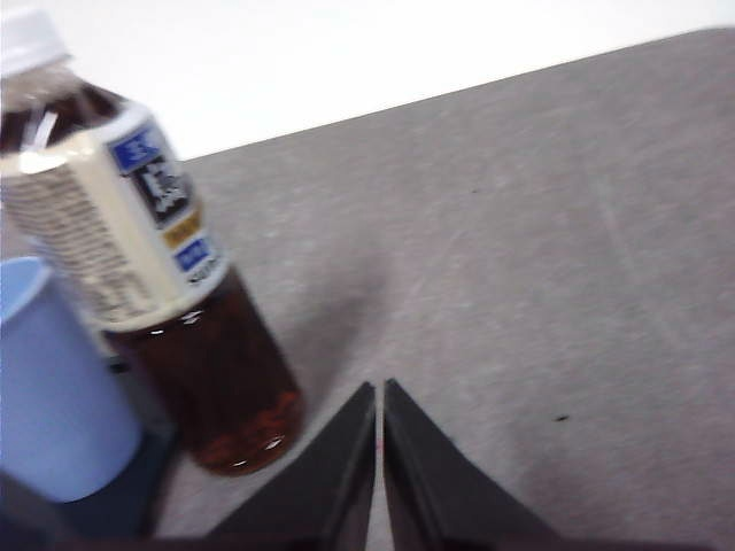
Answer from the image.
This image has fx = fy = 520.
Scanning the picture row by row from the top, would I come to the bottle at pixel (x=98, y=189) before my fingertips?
yes

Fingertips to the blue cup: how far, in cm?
19.9 cm

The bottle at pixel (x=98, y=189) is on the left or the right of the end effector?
left

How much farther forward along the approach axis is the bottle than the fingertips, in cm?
6.8 cm

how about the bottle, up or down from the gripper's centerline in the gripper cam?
up

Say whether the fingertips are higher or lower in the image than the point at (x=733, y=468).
higher

